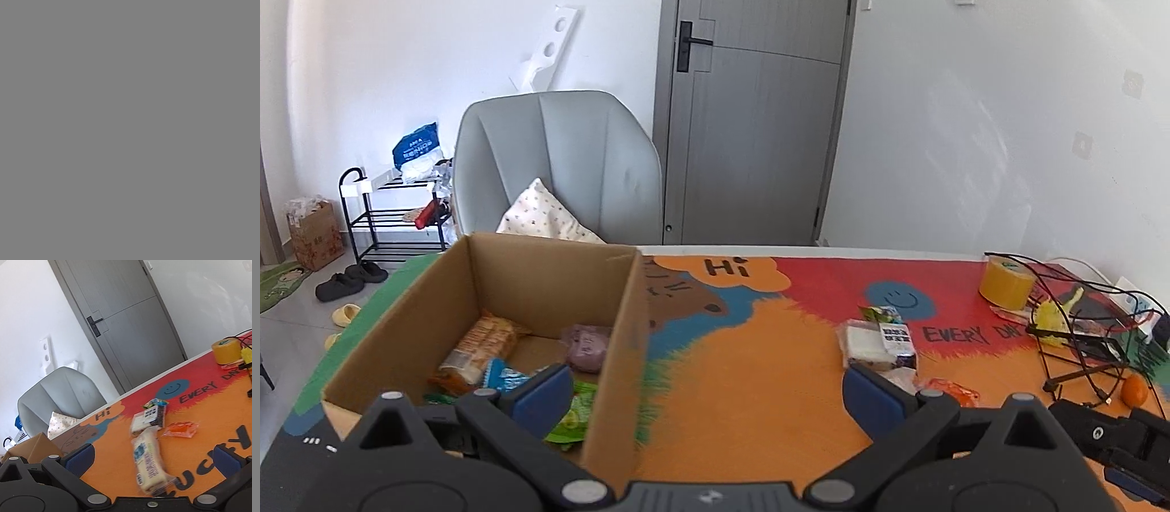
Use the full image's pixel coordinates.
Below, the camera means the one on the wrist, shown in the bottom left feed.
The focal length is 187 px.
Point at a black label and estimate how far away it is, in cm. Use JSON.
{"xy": [148, 419], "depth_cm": 35.5}
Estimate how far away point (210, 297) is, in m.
0.98
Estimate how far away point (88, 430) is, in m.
0.50
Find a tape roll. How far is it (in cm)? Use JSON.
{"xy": [226, 351], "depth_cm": 44.5}
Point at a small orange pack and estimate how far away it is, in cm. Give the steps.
Location: (180, 429)
Edge pixels: (166, 427), (196, 430)
Size in the image = sqrt((196 - 166)**2 + (430 - 427)**2) = 30 px
True size ~ 5.3 cm
Depth = focal length * true size / size in the image = 187 * 5.3 / 30 = 33.0 cm
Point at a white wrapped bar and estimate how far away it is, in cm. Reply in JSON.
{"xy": [148, 462], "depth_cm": 25.9}
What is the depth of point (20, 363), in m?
1.64
